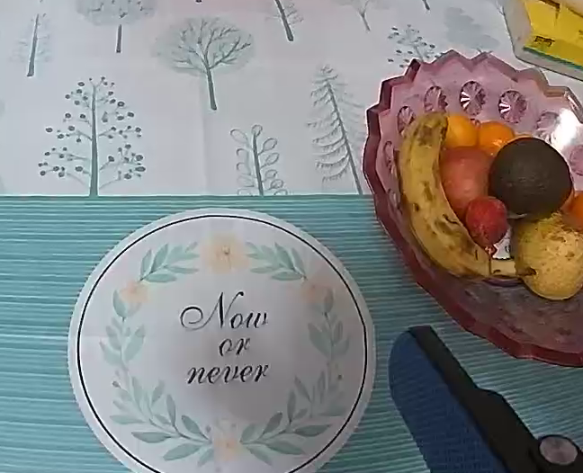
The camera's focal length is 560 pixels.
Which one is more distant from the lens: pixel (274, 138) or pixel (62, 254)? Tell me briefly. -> Pixel (274, 138).
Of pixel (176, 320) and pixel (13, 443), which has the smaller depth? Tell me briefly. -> Going with pixel (13, 443).
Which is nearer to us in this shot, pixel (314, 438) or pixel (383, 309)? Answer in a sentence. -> That would be pixel (314, 438).
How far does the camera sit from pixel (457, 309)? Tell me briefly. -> Somewhere near 32.3cm.
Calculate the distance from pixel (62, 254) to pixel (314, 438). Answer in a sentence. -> I'd say 21.3cm.
